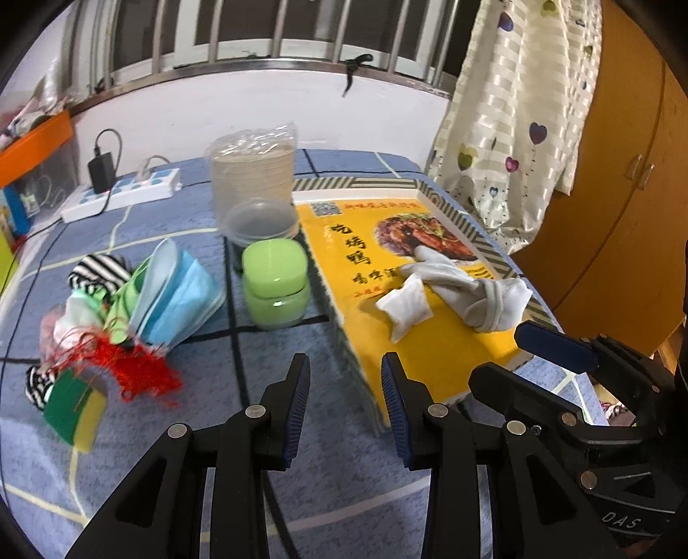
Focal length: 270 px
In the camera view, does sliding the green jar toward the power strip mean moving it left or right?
left
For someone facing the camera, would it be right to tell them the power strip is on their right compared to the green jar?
yes
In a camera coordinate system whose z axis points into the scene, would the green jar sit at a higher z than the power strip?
no
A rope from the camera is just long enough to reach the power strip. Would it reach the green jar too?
yes
